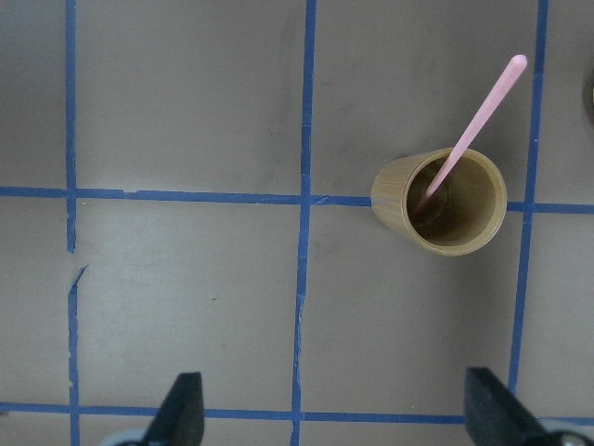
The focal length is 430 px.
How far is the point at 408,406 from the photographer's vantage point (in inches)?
18.75

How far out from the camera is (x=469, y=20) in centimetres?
43.4

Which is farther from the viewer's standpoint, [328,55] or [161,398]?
[161,398]

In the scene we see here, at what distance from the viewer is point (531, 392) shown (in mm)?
476

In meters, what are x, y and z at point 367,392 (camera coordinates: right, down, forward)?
(0.075, 0.186, 0.474)

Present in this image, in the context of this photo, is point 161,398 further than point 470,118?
Yes

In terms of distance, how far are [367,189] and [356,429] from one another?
0.266 meters

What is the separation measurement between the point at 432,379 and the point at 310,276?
177 mm

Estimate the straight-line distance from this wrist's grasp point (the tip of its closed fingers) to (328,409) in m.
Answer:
0.349

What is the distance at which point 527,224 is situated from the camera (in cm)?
45.6

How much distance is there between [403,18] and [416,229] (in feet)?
0.697

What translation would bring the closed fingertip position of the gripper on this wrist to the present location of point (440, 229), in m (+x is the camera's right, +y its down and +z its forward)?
(0.125, -0.051, 0.256)

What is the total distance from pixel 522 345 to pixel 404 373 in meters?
0.132

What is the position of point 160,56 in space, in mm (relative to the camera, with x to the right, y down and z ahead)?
(-140, -168, 435)

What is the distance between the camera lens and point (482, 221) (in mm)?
351

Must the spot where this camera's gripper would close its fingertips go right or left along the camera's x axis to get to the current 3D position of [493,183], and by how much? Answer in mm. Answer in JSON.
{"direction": "right", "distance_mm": 136}

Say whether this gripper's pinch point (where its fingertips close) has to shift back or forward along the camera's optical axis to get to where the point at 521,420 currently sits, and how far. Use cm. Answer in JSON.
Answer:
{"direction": "back", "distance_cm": 4.8}

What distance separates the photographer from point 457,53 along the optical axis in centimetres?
43.7

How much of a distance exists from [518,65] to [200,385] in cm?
22.7

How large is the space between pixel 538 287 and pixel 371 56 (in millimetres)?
302

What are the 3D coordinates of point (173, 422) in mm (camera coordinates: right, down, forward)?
(-33, 52, 113)

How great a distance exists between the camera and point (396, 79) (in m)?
0.439

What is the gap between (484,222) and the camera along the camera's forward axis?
34.6cm

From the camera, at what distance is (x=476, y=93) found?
442mm
